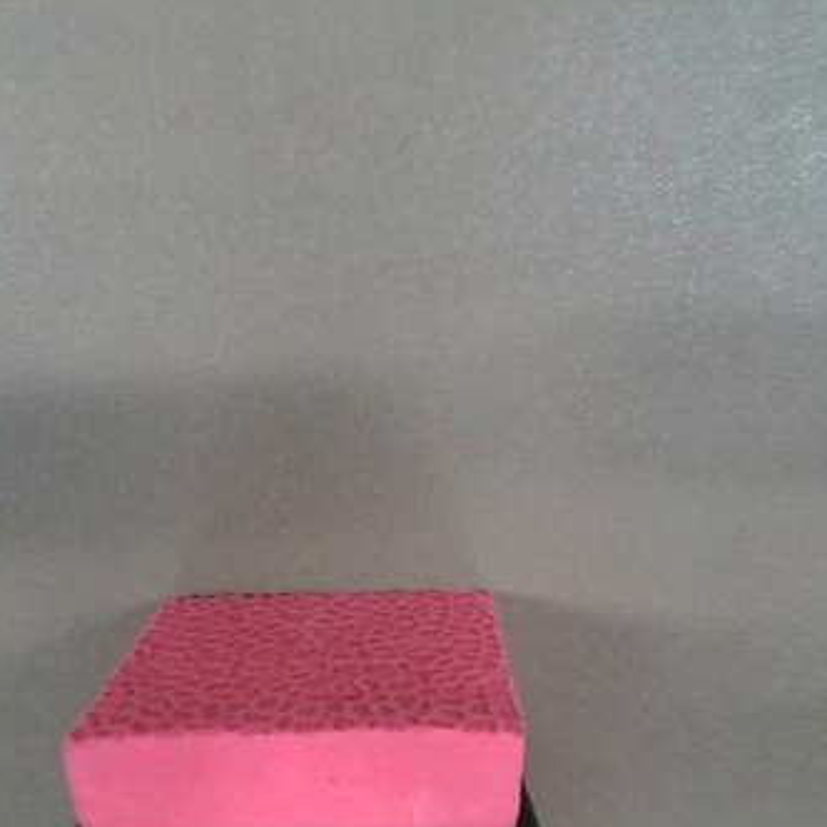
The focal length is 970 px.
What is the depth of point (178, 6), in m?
0.164
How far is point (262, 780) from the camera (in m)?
0.119
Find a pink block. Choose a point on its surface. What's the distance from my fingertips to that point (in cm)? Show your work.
Where the fingertips would meet: pixel (316, 808), depth ≈ 16.4 cm
Pink block: pixel (292, 765), depth ≈ 11.9 cm
Ahead = object depth − fingertip depth = 11.9 − 16.4 = -4.5 cm
Right of the fingertips ≈ 0.0 cm
Down from the fingertips ≈ -2.2 cm
Distance = √(ahead² + right² + down²) = √((-4.5)² + 0.0² + (-2.2)²) = 5.0 cm
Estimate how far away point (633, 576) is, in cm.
17.5
